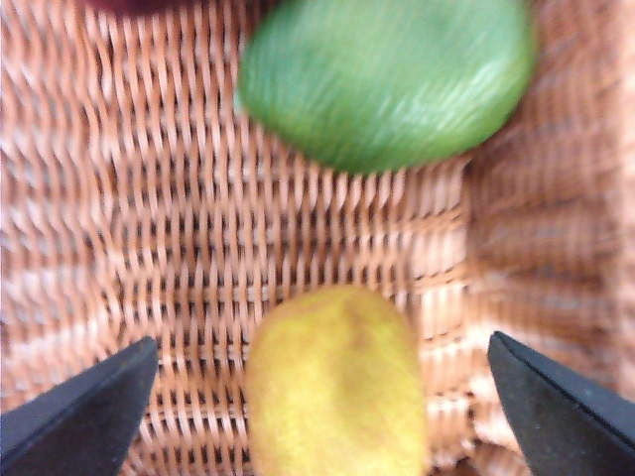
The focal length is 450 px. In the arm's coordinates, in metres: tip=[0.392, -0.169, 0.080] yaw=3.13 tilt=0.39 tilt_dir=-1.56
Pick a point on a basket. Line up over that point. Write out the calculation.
Basket: at (164, 220)
Spot straight below the gripper: (328, 347)
Gap right in the picture ≈ -0.061 m
Gap up in the picture ≈ 0.038 m
Picture right, in the arm's axes = (cos(yaw), sin(yaw)) = (cos(3.13), sin(3.13)) = (-1.000, 0.012)
Picture up, in the arm's axes = (-sin(yaw), cos(yaw)) = (-0.012, -1.000)
Move = gap right · picture right + gap up · picture up = -0.061 · (-1.000, 0.012) + 0.038 · (-0.012, -1.000) = (0.061, -0.039) m
Target = tip + move = (0.392, -0.169) + (0.061, -0.039) = (0.453, -0.208) m
Distance to move = √(0.061² + (-0.039)²) = 0.072 m
Lined up before the move (within 0.02 m)? 0.072 ≥ 0.02, so no
